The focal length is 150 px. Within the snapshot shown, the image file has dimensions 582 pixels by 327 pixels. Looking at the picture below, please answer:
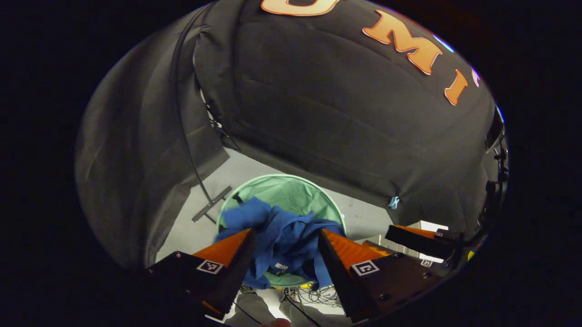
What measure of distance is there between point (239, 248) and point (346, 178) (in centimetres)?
90.9

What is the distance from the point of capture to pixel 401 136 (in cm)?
54.8

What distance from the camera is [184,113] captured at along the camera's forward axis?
0.536m

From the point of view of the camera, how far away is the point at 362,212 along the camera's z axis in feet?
3.101

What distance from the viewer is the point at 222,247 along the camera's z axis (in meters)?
0.094

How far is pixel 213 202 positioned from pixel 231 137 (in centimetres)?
47.3

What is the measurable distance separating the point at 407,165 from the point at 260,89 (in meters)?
0.929

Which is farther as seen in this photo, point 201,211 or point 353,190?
point 353,190

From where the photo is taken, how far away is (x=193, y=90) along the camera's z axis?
501mm

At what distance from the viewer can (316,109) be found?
0.581 meters

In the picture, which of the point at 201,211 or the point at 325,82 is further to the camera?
the point at 201,211

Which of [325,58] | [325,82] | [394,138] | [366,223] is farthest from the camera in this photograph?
[366,223]

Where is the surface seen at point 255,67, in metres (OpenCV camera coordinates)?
(-0.146, -0.468, 0.463)

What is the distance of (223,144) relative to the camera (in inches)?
37.05

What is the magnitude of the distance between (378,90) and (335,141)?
0.362 meters

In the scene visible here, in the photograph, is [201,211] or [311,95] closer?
[311,95]

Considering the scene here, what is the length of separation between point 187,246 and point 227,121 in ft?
2.882

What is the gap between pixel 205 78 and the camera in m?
0.509

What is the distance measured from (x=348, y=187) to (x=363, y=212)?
264 mm

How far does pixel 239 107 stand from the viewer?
0.662 meters

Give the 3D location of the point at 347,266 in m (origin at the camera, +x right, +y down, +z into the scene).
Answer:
(0.039, 0.077, 0.070)

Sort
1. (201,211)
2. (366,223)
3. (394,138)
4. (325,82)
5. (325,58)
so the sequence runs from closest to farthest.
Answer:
1. (325,58)
2. (325,82)
3. (394,138)
4. (201,211)
5. (366,223)

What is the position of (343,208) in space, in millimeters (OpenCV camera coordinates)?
(380, 337, 941)
